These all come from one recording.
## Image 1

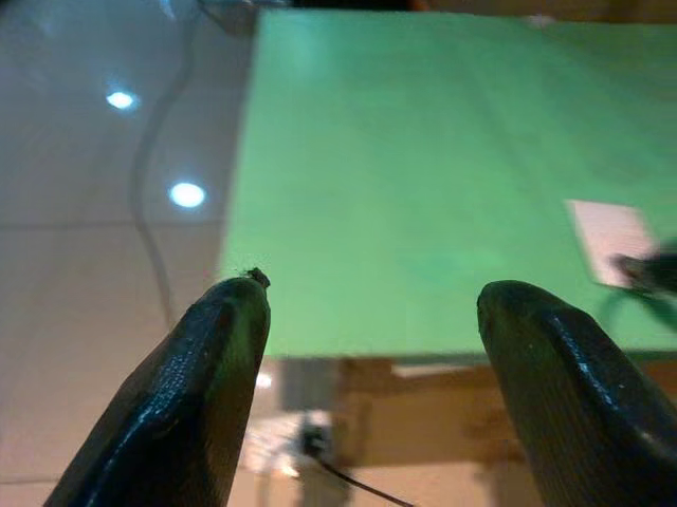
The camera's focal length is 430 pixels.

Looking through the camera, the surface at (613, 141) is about 37.9 cm away.
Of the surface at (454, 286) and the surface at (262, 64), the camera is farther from the surface at (262, 64).
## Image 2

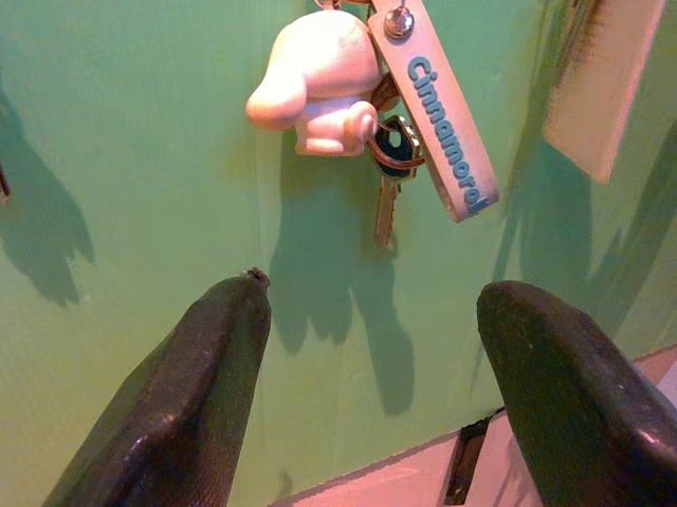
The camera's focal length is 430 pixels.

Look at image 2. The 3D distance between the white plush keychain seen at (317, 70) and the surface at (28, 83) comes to 7.1 cm.
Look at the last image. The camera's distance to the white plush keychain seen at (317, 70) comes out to 10.6 cm.
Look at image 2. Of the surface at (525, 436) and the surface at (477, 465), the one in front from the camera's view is the surface at (525, 436).
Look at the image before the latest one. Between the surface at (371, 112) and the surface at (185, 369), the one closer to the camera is the surface at (185, 369).
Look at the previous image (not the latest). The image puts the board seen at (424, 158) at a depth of 34.3 cm.
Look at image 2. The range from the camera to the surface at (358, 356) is 21.0 cm.
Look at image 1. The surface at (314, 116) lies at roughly 37.4 cm from the camera.
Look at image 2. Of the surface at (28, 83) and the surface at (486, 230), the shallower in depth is the surface at (28, 83).
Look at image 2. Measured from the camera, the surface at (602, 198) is 22.9 cm away.
